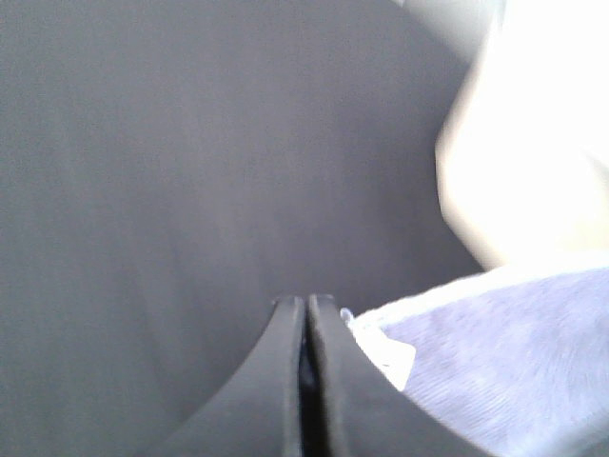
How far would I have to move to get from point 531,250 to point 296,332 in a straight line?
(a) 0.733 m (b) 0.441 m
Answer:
b
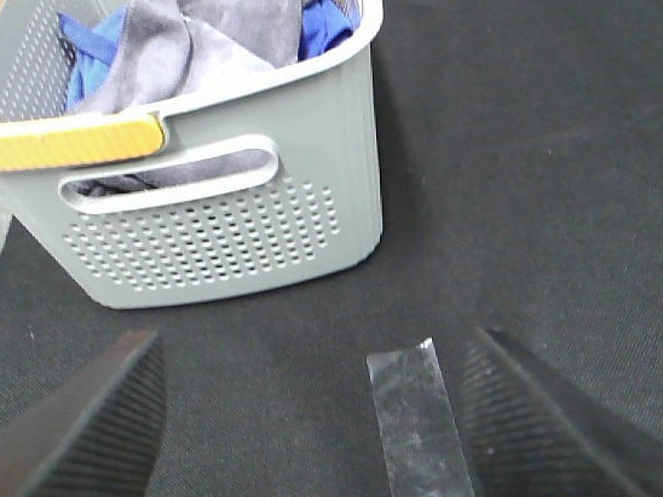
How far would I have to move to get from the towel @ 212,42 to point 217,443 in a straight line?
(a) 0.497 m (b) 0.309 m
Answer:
b
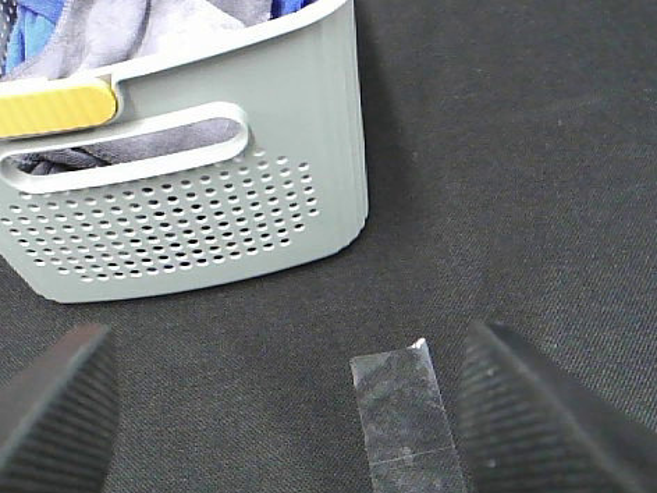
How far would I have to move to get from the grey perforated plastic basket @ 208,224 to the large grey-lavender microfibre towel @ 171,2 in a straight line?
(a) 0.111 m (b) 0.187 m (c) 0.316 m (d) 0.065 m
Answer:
b
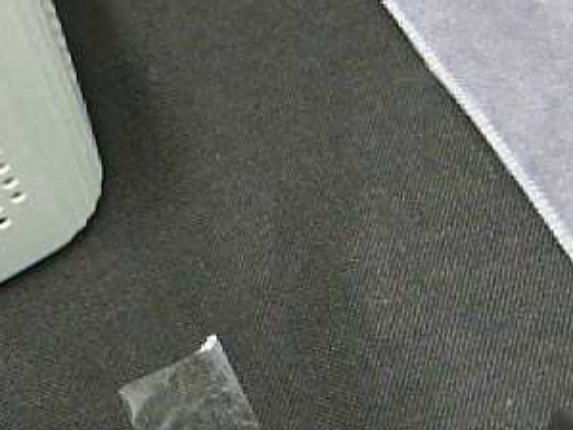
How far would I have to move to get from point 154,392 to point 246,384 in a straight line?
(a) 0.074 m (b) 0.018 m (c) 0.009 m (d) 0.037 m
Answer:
d
